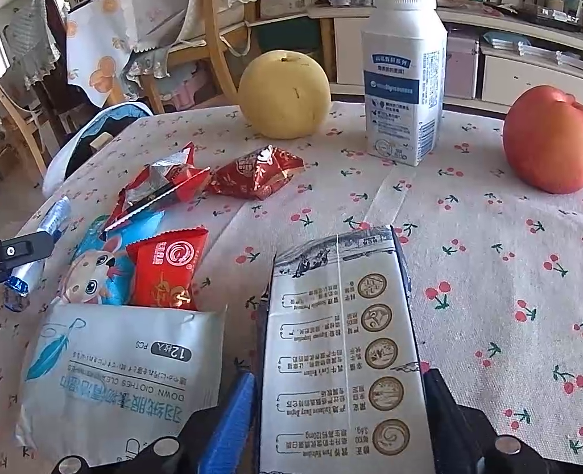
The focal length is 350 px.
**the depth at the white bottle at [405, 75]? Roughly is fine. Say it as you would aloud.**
One hundred ninety-eight millimetres.

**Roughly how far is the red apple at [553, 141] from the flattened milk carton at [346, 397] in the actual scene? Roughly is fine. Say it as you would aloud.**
Two hundred three millimetres.

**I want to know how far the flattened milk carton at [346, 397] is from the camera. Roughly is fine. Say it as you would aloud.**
Ninety-nine millimetres.

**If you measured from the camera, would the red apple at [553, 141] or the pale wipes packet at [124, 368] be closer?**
The pale wipes packet.

